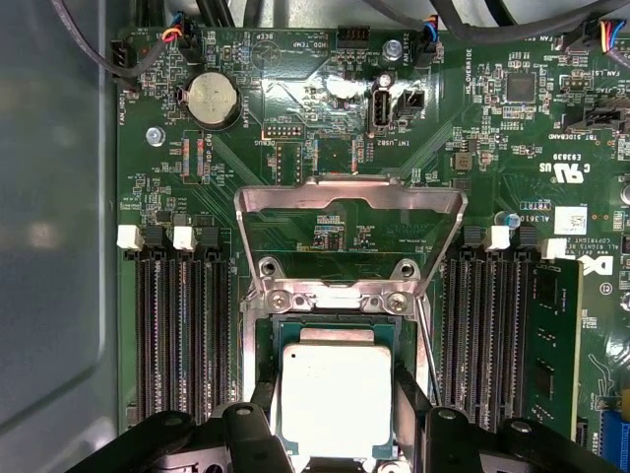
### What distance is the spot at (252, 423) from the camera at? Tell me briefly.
0.099 meters.

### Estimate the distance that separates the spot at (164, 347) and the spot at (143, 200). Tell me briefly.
Just about 0.061 meters.

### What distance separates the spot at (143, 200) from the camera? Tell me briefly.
0.158 meters.

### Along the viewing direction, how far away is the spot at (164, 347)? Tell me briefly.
0.159 meters, roughly.

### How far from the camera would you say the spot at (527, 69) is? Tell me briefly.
I'd estimate 0.155 meters.

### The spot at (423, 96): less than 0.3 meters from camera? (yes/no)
Yes

